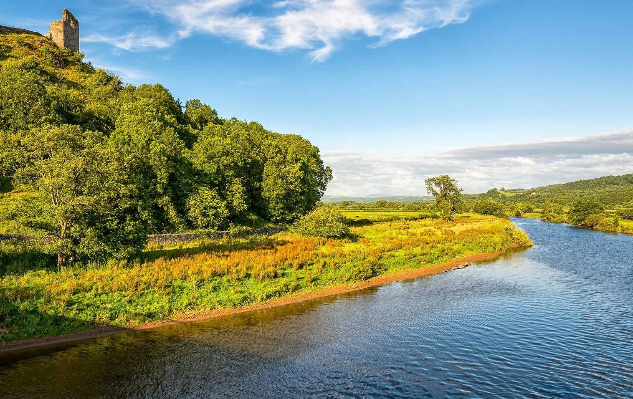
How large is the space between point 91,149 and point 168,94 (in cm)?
5756

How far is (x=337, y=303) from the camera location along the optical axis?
2476cm

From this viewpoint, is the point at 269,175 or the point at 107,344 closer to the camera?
the point at 107,344

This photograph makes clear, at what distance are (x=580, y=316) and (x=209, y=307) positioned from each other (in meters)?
22.2

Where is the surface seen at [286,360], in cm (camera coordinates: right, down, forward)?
(-136, 694, 1546)

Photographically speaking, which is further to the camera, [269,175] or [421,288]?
[269,175]

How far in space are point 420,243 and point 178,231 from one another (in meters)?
28.4

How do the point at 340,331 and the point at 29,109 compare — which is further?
the point at 29,109

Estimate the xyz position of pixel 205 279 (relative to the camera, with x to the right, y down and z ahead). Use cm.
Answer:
(-751, 535, 2358)

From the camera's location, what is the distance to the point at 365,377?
14287 millimetres

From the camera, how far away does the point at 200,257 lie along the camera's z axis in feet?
88.1

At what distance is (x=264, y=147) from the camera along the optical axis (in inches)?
2344

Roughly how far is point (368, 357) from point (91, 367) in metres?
11.5

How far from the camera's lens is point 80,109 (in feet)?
185

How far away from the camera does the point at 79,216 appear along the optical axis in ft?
70.8

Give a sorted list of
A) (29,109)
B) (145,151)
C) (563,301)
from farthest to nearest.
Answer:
1. (29,109)
2. (145,151)
3. (563,301)

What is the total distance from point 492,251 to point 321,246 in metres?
25.7

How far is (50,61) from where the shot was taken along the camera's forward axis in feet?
242

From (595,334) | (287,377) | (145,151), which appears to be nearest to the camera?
(287,377)

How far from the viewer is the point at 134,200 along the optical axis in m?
23.0

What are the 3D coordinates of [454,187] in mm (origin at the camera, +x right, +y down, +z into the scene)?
(29393, -2436, 83973)

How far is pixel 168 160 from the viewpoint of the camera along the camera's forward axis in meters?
40.4

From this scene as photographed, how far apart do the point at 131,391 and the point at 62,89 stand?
64.3 meters
